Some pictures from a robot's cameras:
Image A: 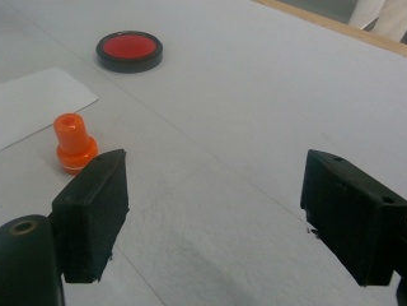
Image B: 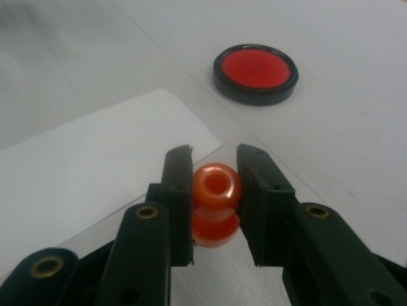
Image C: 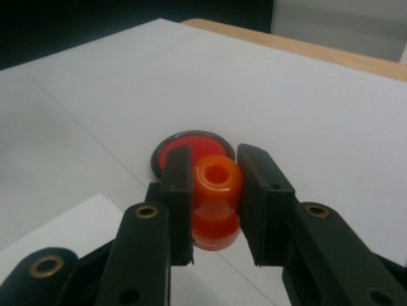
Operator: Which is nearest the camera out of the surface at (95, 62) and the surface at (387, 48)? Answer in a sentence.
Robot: The surface at (95, 62) is closest.
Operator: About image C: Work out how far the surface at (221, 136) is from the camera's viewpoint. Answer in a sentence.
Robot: It's roughly 24.2 cm from the lens.
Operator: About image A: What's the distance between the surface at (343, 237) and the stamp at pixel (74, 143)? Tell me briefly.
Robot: 15.1 cm
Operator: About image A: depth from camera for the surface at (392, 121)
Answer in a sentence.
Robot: That's 25.5 cm.
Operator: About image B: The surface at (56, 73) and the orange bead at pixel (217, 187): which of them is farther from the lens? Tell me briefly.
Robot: The surface at (56, 73).
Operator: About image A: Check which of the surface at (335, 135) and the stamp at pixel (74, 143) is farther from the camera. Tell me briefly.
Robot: Looks like the surface at (335, 135).
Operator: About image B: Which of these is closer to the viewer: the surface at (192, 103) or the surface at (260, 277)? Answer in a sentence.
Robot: The nearer one is the surface at (260, 277).
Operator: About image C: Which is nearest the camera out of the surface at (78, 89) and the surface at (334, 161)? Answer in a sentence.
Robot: The surface at (334, 161) is in front.
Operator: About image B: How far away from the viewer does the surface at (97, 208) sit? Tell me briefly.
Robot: Around 15.8 cm.
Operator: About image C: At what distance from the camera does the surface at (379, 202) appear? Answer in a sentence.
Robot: That's 19.9 cm.
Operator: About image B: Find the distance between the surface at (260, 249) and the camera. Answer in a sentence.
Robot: The depth is 7.7 cm.
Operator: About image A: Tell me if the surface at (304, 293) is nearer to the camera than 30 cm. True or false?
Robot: True
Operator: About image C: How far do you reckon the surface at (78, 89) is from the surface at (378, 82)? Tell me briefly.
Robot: Looks like 37.0 cm.
